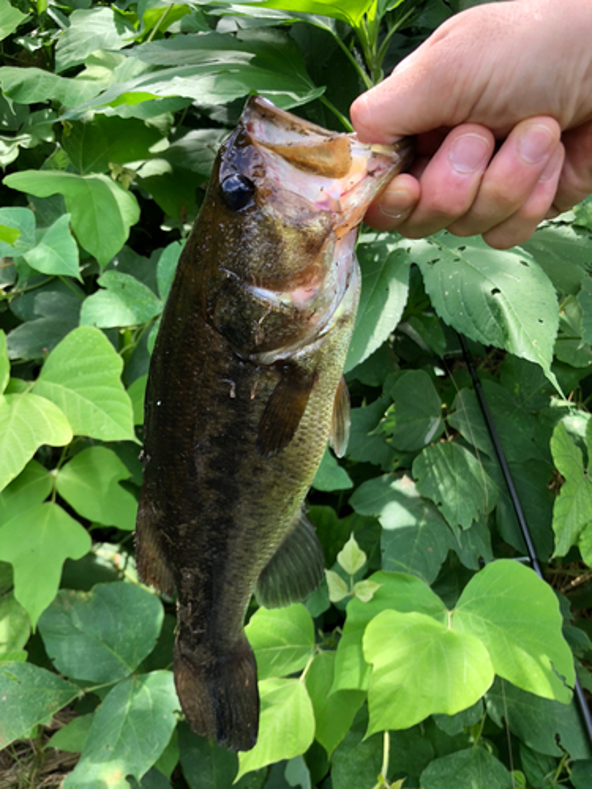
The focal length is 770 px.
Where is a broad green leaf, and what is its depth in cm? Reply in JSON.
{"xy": [491, 295], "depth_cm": 37.0}
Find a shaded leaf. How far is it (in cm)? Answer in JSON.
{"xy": [101, 630], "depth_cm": 43.0}
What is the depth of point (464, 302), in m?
0.375
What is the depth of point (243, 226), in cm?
29.0
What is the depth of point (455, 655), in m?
0.340
